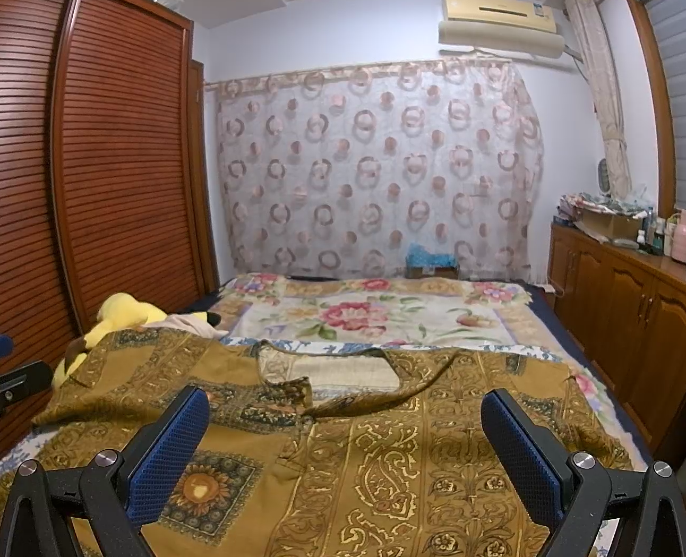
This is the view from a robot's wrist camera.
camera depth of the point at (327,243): 229.4 centimetres.
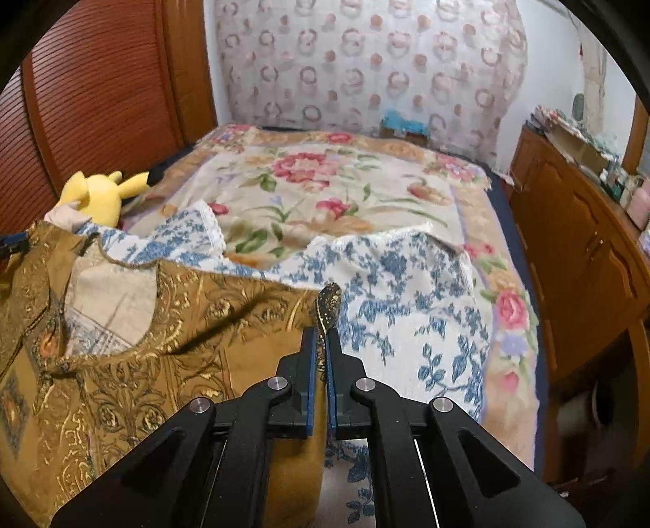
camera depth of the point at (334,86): 145.6 centimetres.
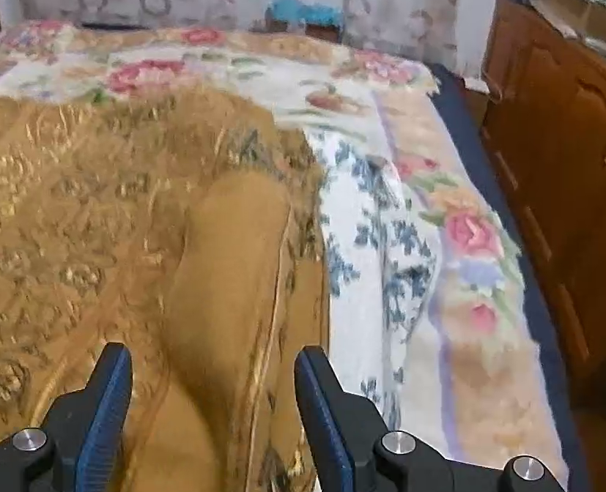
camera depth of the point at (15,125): 28.3 centimetres.
